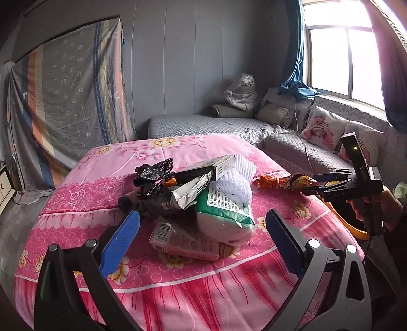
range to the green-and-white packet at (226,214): 20 cm
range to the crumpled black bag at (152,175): 24 cm
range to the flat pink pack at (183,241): 20 cm
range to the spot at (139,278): 16 cm
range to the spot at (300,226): 23 cm
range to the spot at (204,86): 189 cm
